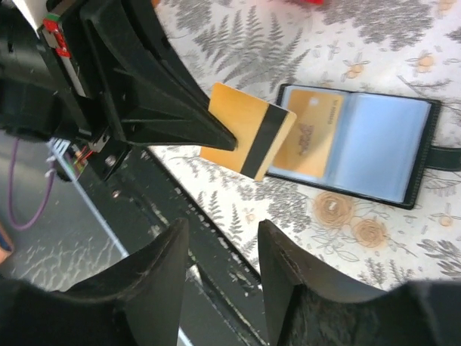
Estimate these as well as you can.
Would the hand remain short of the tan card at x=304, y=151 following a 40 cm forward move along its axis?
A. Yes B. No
B

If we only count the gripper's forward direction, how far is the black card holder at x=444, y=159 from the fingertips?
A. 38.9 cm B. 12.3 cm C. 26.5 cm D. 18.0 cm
B

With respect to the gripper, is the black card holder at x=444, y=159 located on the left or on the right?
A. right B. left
A

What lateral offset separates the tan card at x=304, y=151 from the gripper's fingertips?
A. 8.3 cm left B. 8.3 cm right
B

